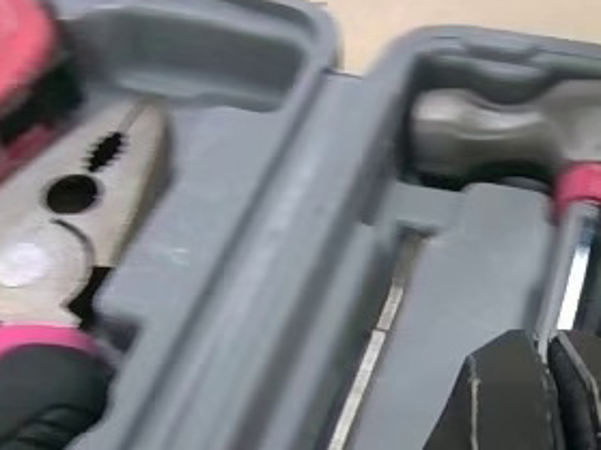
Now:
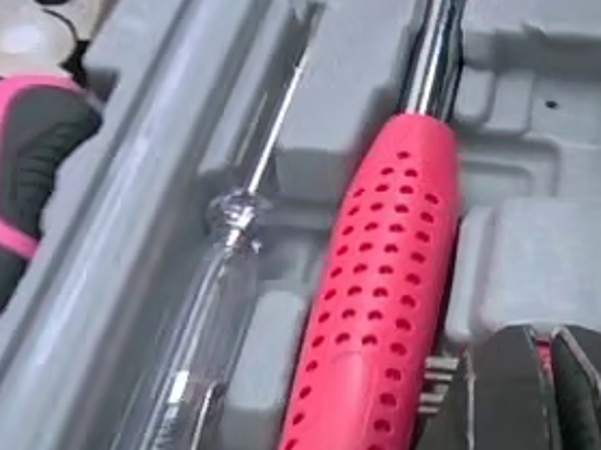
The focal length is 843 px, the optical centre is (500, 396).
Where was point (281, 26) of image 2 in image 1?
[362, 270]
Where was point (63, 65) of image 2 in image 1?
[69, 306]
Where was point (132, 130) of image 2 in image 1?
[151, 422]
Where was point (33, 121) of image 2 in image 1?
[14, 401]
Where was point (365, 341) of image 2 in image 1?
out of view
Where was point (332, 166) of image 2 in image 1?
out of view
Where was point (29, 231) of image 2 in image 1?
out of view
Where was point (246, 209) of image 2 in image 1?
out of view
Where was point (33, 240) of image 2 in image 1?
out of view
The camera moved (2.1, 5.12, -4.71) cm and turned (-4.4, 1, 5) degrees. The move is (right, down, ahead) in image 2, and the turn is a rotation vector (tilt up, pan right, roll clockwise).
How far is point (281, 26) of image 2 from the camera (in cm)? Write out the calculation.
Same point in image 1: (362, 270)
Lens distortion: small
With the camera's turn undone = (362, 270) rotated by (4.4, -1, -5) degrees = (331, 216)
Shift in y = 216 − 26 = 190 px
Pixels from centre = 216 − 396 = -180 px
Depth = (focal length × move down − pixels from centre × move ahead) / shift = (843 × 5.12 − (-180) × (-4.71)) / 190 = (4316.16 − 847.8) / 190 = 3468.36 / 190 = 18.3 cm
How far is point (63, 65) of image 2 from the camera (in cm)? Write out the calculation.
Same point in image 1: (69, 306)
Lens distortion: too large to triangulate
Estimated depth ≈ 17.2 cm
